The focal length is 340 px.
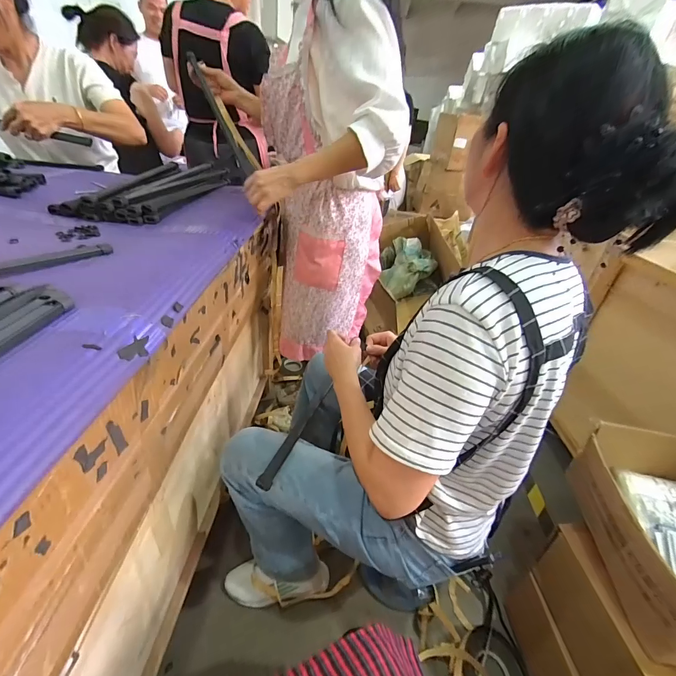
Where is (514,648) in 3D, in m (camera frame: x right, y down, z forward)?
(0.407, 0.714, 0.792)

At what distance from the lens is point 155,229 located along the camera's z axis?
0.67 meters

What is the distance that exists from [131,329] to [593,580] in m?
0.87

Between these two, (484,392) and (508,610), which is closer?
(484,392)

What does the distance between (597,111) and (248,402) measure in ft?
3.65

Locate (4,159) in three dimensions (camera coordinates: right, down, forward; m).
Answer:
(-0.720, -0.386, 0.741)

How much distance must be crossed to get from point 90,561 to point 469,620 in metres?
0.89

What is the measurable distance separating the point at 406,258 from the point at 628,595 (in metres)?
1.40

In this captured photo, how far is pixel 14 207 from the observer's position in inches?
27.31

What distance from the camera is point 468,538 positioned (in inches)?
21.63

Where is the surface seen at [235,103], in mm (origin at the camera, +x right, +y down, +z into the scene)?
(-269, -615, 900)

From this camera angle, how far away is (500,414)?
39.0 centimetres

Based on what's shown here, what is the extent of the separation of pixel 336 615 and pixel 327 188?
1.04 metres

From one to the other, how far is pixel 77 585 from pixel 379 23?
0.91 meters

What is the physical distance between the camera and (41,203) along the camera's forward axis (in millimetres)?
737

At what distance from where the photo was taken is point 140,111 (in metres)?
1.62

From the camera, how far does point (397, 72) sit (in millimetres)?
632

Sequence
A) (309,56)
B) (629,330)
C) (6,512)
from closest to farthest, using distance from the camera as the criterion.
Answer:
(6,512) → (309,56) → (629,330)

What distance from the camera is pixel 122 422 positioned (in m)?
0.38

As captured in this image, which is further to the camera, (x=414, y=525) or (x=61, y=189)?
(x=61, y=189)

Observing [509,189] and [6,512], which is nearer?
[6,512]

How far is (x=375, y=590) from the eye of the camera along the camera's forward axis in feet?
2.87

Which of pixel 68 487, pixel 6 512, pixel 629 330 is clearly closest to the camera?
pixel 6 512
